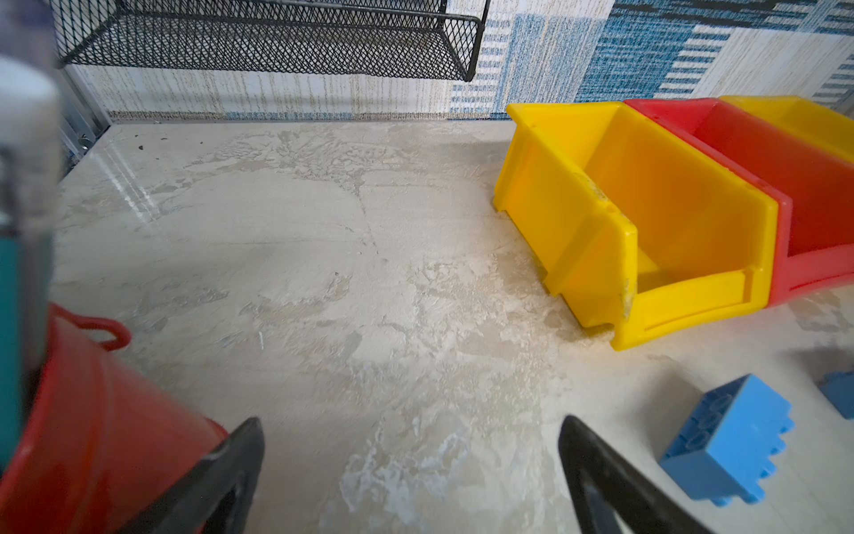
> What about the blue brick at (716, 460), within 28 cm of the jaw tips? Reply YES or NO.
YES.
